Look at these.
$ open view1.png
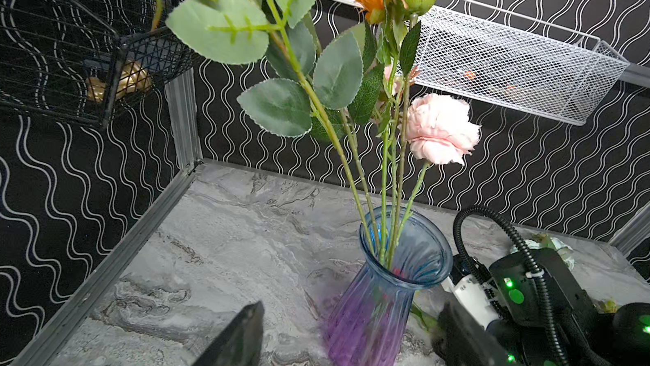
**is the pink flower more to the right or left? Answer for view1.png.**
Right.

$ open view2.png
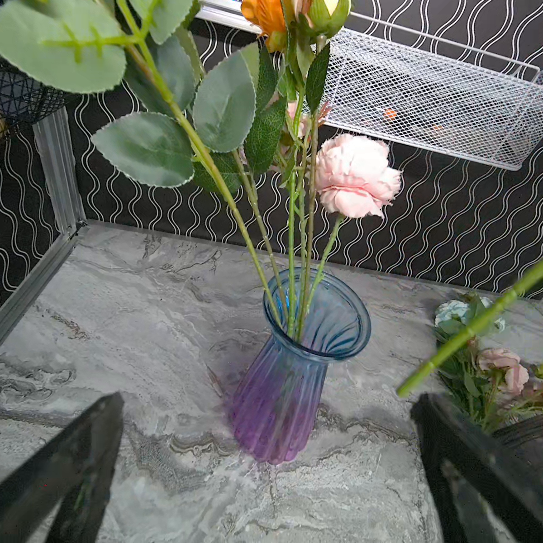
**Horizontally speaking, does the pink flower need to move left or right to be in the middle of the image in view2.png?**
Left.

